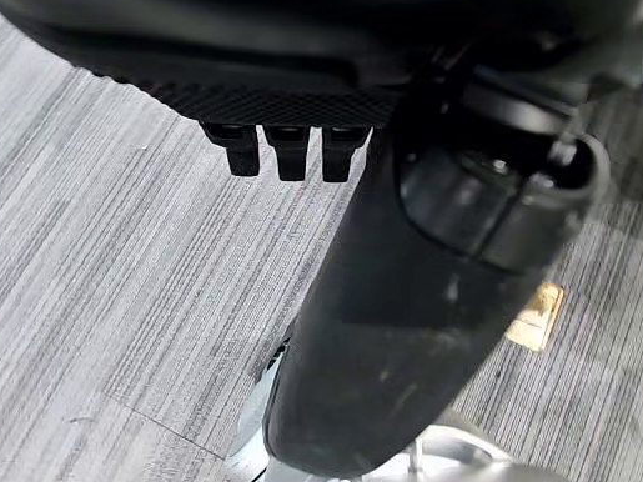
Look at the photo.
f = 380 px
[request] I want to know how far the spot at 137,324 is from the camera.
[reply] 61.4 centimeters
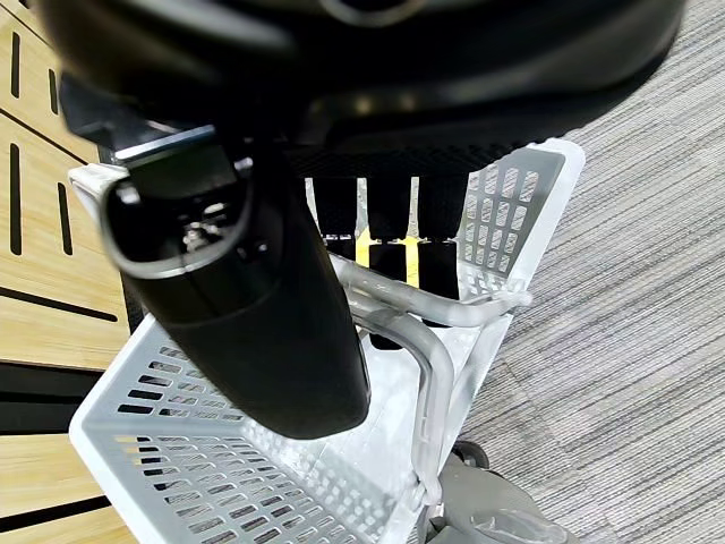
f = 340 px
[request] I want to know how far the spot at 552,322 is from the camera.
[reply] 58.5 centimeters
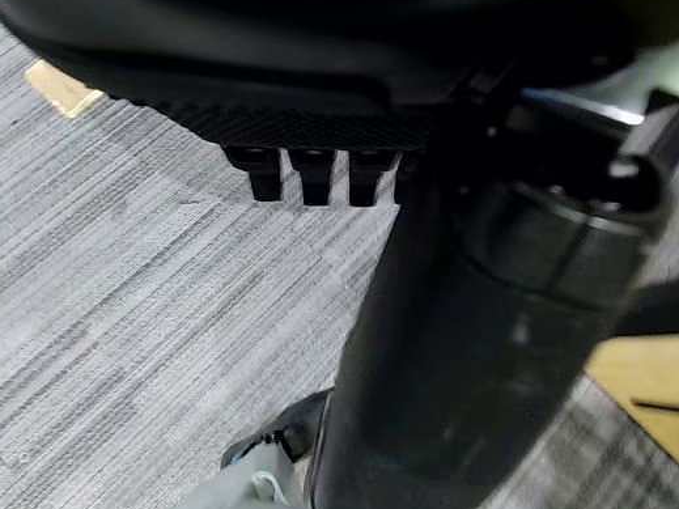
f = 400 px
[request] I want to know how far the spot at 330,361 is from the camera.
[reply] 60.1 centimeters
